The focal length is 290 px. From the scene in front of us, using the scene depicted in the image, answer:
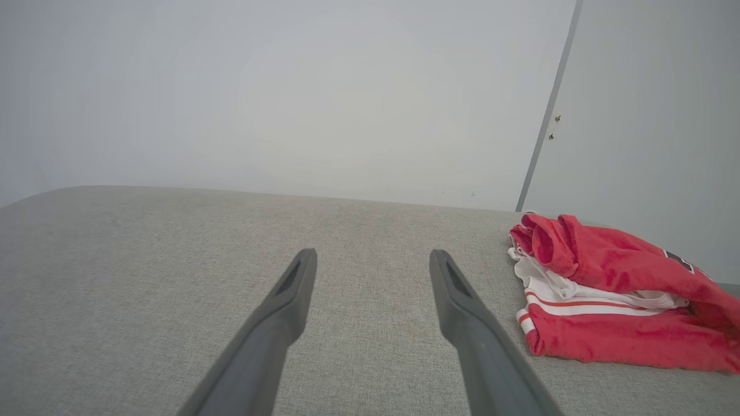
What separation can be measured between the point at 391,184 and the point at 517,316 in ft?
1.427

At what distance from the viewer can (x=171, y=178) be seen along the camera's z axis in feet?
2.322

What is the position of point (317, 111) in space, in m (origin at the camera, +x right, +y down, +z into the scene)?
(-0.105, -0.196, 0.583)

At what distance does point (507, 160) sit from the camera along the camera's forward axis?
0.583 meters

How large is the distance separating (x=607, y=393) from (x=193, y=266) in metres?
0.372

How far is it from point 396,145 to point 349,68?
174 mm

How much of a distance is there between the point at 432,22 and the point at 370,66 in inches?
5.02

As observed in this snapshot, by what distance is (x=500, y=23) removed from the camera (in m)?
0.474

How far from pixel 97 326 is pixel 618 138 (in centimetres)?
81.9

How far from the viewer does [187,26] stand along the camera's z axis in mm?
533

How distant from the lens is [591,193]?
604mm

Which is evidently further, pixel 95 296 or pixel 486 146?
pixel 486 146

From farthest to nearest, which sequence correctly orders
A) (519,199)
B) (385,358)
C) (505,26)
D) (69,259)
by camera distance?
(519,199)
(505,26)
(69,259)
(385,358)

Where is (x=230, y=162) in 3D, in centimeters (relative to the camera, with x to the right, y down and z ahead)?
(-31.8, -10.5, 66.1)

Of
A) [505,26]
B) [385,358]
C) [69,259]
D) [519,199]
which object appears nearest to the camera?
[385,358]

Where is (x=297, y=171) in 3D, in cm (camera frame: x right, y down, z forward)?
(-16.1, -8.1, 65.1)

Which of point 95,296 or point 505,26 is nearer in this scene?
point 95,296

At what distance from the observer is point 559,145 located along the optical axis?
1.860 ft

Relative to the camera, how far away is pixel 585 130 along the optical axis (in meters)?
0.547

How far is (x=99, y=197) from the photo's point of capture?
0.476 m

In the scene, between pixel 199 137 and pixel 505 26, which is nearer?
pixel 505 26

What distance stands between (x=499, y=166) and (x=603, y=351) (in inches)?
17.15

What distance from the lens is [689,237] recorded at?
623mm
